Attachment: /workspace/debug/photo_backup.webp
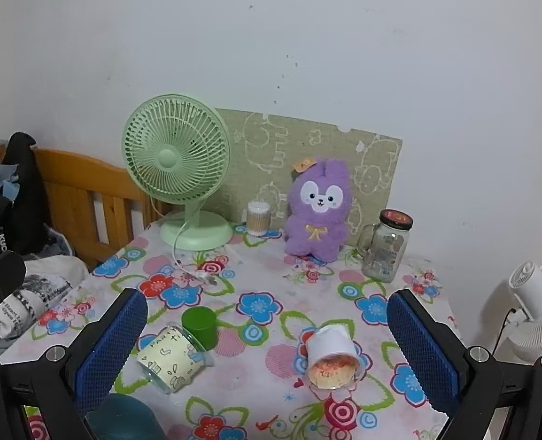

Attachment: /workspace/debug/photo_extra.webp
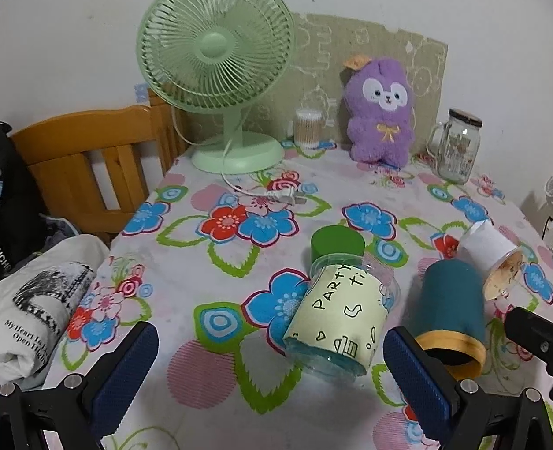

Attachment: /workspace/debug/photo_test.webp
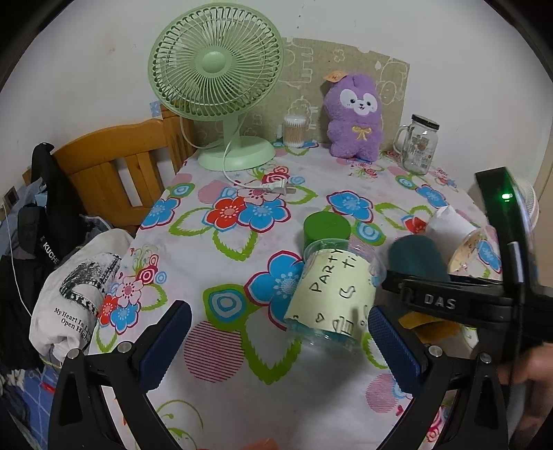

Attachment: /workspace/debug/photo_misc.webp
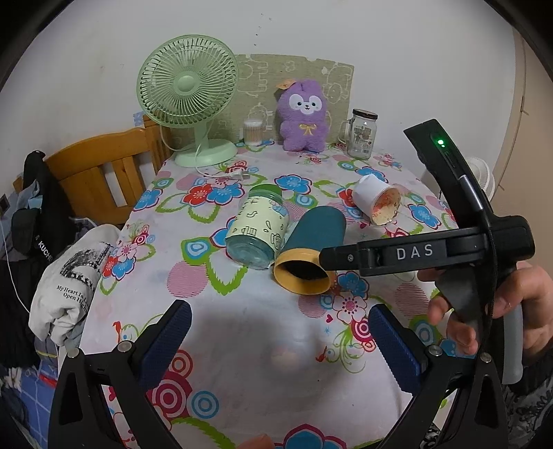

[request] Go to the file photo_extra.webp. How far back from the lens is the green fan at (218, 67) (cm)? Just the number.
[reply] 30.2
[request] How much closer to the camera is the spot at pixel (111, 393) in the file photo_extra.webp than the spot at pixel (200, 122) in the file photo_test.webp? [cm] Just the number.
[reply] 40.2
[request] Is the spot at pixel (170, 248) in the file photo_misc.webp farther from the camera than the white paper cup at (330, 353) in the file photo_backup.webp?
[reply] no
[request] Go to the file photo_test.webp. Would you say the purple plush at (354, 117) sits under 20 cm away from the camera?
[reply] no
